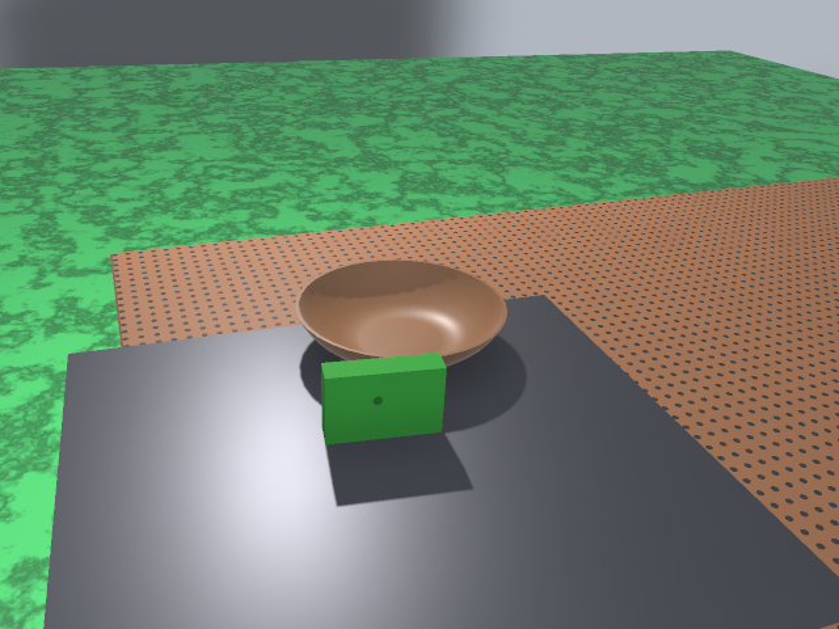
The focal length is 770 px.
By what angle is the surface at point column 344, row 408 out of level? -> Approximately 90 deg
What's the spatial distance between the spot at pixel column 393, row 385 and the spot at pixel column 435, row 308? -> Approximately 19.0 cm
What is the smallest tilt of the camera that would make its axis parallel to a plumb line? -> Approximately 61 deg
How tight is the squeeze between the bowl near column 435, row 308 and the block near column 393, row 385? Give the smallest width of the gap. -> Approximately 1.9 cm
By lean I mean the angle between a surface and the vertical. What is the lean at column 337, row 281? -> Approximately 33 deg
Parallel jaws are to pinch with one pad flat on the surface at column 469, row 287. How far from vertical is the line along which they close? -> Approximately 57 deg
